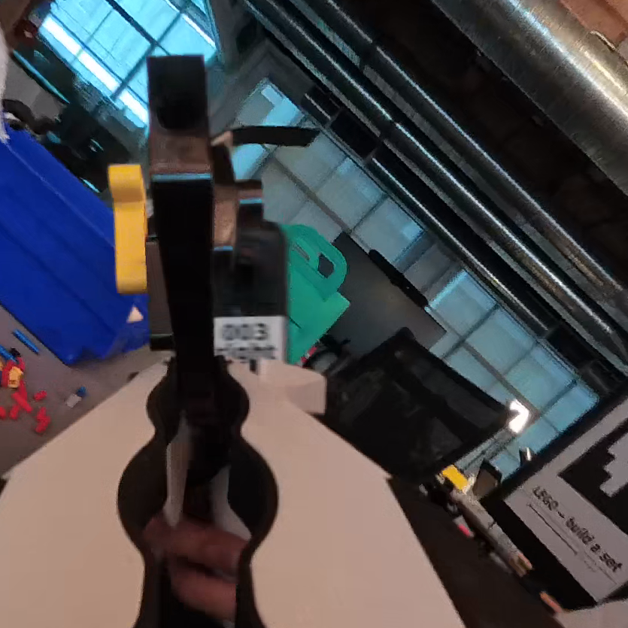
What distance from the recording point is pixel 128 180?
0.395 ft

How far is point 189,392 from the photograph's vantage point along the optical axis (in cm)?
13.0

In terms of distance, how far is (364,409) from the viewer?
57.00 inches

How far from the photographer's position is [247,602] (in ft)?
0.229

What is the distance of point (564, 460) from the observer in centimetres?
78.8
